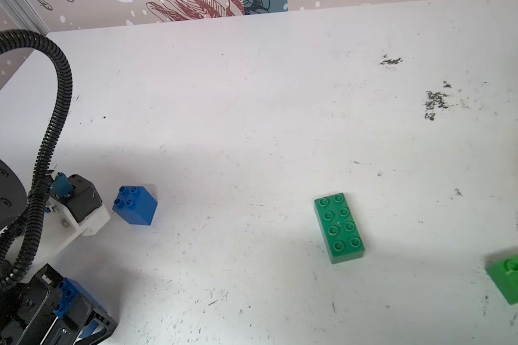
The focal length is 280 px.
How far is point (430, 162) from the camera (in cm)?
32.0
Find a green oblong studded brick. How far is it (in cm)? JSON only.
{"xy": [334, 215], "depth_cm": 29.5}
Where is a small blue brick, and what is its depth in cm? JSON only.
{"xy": [135, 205], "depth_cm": 33.5}
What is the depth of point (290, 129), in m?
0.387
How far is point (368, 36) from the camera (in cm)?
44.2
